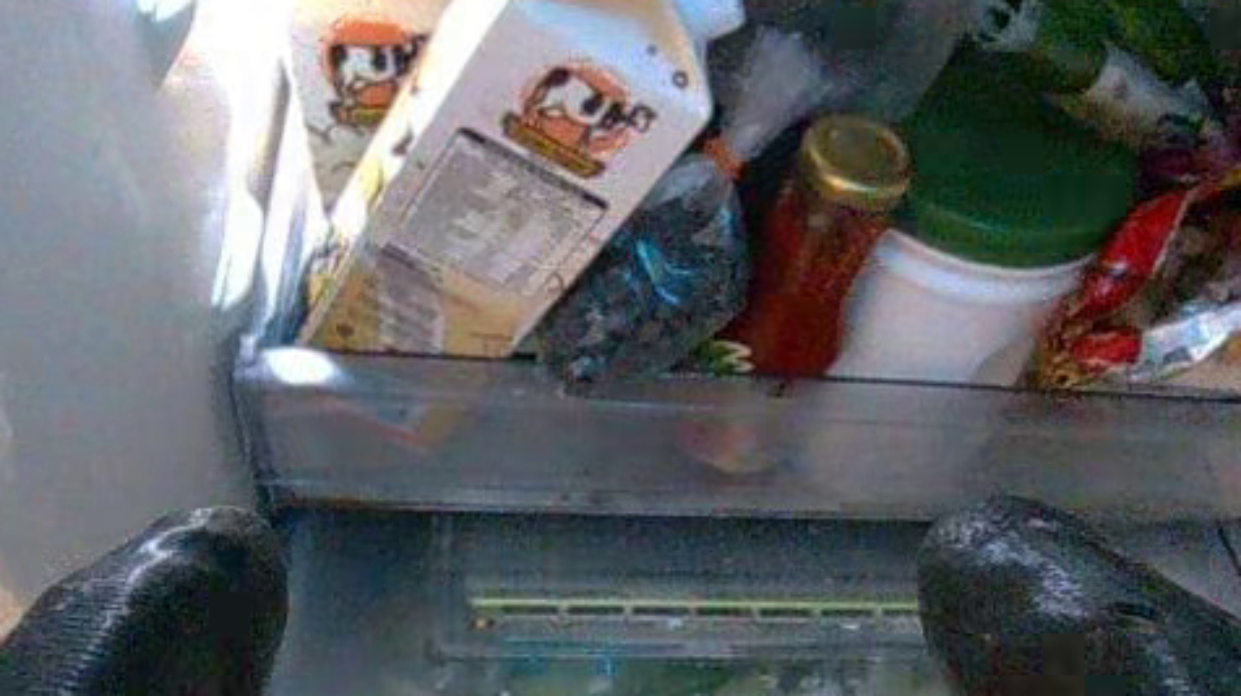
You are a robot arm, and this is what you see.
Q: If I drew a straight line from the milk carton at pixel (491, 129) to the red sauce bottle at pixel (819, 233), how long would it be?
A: 11.8 centimetres
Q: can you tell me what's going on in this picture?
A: two black gripper fingers are in front of a clear-fronted bin, which looks to be in a fridge and holds cartons, a bottle, a tub and some bags.
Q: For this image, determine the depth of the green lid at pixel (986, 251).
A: 36.0 centimetres
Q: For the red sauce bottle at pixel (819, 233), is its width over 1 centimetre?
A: yes
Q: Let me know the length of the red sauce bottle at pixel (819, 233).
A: 9.5 centimetres
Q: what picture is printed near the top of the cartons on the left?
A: there's a cartoon cow on an orange circle.
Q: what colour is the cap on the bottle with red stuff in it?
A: gold
